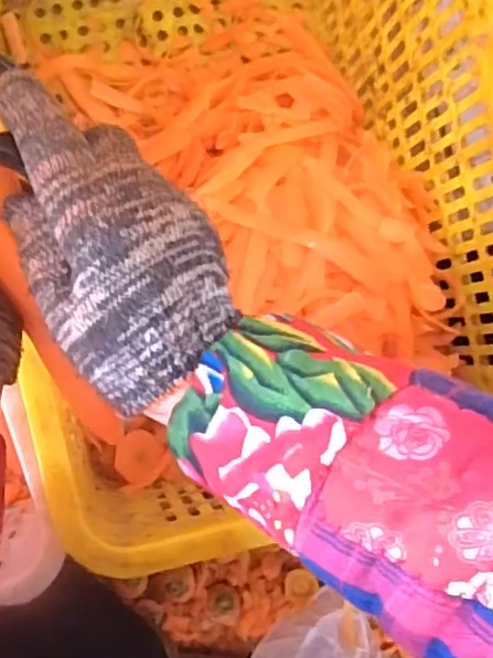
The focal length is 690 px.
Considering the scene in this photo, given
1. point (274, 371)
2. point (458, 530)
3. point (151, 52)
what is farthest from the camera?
point (151, 52)

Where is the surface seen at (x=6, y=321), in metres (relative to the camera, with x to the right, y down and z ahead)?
(-0.105, -0.003, 0.289)

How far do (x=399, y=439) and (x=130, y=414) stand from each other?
0.337 feet

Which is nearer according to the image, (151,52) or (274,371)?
(274,371)

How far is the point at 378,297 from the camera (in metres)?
0.57

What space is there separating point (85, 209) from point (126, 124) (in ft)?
1.56

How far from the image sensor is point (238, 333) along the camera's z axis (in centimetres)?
27.0

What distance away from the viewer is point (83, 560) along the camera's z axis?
1.329ft

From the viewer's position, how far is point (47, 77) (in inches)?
27.19

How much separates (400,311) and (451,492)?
0.35 m

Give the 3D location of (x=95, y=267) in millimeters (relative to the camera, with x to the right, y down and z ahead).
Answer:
(-56, -22, 252)

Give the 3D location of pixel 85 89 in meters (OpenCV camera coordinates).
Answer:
(-0.163, -0.236, 0.688)

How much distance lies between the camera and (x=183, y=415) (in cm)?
26.2

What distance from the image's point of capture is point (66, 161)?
10.01 inches

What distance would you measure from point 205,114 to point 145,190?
422mm

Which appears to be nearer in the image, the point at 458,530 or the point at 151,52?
the point at 458,530

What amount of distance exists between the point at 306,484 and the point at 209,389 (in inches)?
1.92

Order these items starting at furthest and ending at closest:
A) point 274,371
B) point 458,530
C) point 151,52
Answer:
point 151,52
point 274,371
point 458,530

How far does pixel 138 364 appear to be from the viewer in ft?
0.86

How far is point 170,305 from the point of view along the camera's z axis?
26.4 cm

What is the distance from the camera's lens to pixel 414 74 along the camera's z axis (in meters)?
0.60

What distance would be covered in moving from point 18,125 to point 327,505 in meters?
0.18
